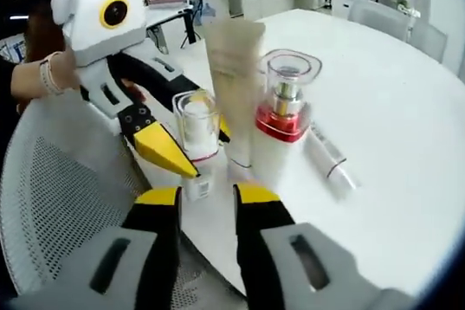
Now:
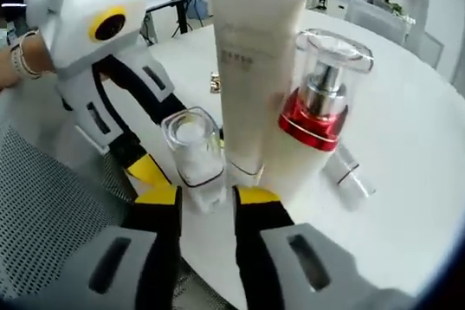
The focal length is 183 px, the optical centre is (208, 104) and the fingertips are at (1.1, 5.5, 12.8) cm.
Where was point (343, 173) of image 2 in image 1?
[330, 167]
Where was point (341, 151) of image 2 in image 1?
[327, 146]
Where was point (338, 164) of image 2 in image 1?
[325, 158]
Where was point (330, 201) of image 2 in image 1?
[320, 193]
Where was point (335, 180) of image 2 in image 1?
[325, 174]
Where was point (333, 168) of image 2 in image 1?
[322, 162]
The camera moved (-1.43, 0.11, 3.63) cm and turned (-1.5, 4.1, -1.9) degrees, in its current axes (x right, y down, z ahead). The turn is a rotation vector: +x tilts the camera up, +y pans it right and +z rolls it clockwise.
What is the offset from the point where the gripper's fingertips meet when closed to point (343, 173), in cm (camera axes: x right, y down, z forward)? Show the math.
In image 1: (330, 167)
Lens distortion: too large to triangulate
Depth by eye ≈ 14.9 cm
Right of the camera ≈ 14.8 cm
Down from the camera ≈ 7.6 cm
Offset = (right, down, depth) - fingertips = (14.8, 7.6, 14.9) - (1.1, 5.5, 12.8) = (13.7, 2.1, 2.1) cm
Between the fingers? no
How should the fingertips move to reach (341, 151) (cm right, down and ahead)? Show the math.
In image 1: (327, 146)
Lens distortion: too large to triangulate
Depth by eye ≈ 16.2 cm
Right of the camera ≈ 15.1 cm
Down from the camera ≈ 5.4 cm
Offset = (right, down, depth) - fingertips = (15.1, 5.4, 16.2) - (1.1, 5.5, 12.8) = (14.0, -0.1, 3.4) cm
Between the fingers? no
